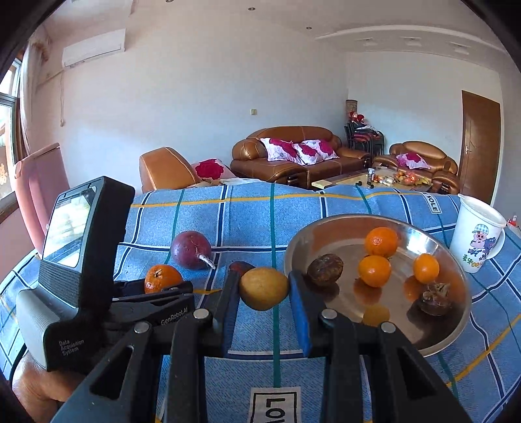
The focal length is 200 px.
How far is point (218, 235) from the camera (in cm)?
29.4
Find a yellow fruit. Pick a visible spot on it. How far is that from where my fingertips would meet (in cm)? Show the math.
Where the fingertips would meet: at (264, 279), depth ≈ 12.9 cm
Yellow fruit: at (263, 287), depth ≈ 10.4 cm
Ahead = object depth - fingertip depth = 10.4 - 12.9 = -2.5 cm
Right of the fingertips ≈ -0.1 cm
Down from the fingertips ≈ -0.2 cm
Straight-line distance = √(ahead² + right² + down²) = √((-2.5)² + (-0.1)² + (-0.2)²) = 2.5 cm
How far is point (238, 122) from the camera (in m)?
2.469
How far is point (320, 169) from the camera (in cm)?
228.0
